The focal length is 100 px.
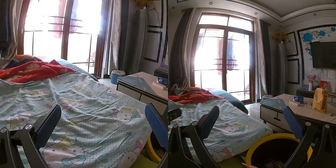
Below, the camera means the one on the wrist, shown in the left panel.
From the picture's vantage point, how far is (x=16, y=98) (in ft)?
1.200

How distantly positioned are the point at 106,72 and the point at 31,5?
82.50 inches

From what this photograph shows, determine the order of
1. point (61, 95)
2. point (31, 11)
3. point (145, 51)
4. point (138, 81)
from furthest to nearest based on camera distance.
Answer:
point (145, 51) > point (31, 11) > point (138, 81) > point (61, 95)

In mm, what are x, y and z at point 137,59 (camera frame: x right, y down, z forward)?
(1256, -591, 2170)

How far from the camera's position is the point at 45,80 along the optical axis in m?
0.541

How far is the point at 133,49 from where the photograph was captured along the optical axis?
7.029 ft

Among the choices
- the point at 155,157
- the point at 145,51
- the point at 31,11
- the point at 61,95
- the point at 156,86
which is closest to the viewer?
the point at 155,157

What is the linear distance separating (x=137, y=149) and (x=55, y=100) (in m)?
0.322

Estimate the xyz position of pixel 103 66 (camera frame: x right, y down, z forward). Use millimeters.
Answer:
(436, -395, 2254)

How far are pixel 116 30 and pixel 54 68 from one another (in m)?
1.718

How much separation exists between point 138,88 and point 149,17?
2301 millimetres

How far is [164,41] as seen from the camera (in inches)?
67.08

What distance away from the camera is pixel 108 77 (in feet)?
7.656

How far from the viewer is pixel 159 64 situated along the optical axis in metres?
1.969

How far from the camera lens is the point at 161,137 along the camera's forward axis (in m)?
0.061

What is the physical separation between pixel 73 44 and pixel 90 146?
75.31 inches

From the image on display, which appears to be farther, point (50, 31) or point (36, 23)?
point (50, 31)

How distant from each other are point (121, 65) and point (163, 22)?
5.262 feet

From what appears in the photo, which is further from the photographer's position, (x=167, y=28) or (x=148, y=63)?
(x=148, y=63)

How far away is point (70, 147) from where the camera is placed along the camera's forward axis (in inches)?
8.34

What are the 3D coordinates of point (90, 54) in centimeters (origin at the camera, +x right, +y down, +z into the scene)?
(13.4, -63.3, 216.8)

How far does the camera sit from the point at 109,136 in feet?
0.795

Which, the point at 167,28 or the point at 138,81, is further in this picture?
the point at 167,28
